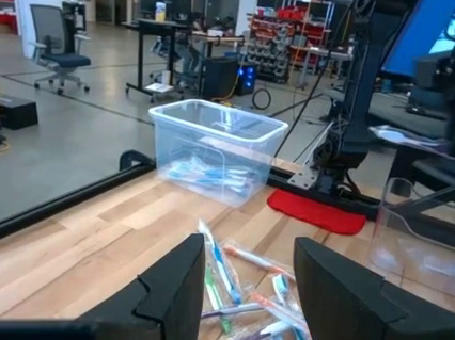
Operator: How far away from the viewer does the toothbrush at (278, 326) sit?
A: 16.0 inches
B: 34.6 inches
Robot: A
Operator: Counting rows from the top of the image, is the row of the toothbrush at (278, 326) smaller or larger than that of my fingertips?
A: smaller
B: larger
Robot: B
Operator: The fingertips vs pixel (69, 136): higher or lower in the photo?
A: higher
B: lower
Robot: B
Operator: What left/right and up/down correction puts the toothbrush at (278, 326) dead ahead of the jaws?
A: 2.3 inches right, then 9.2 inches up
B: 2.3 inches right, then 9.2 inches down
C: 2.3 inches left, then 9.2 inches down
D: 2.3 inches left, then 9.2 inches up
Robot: B
